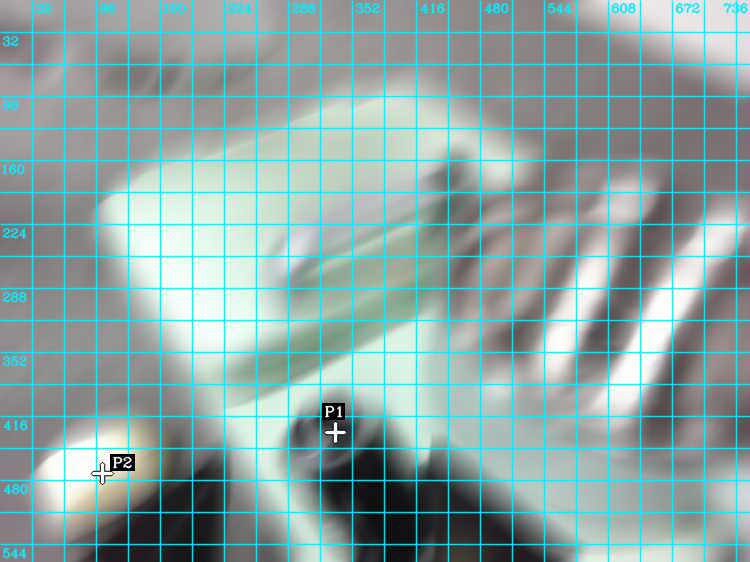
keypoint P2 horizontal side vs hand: Left
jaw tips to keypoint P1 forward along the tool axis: 15.0 centimeters
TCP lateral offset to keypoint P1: 0.5 centimeters right
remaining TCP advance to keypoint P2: 16.7 centimeters
